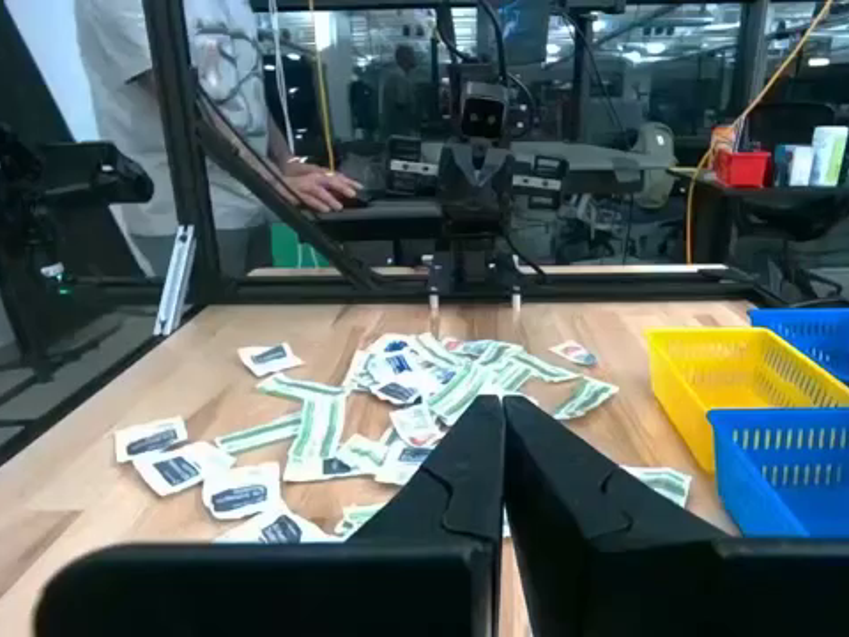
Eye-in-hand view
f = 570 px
| wrist-cam end effector alignment to the blue bin located at <828, 475> | right by 23.6 cm; down by 17.2 cm |
| fingertip approach distance the blue bin located at <828, 475> | 21.8 cm |
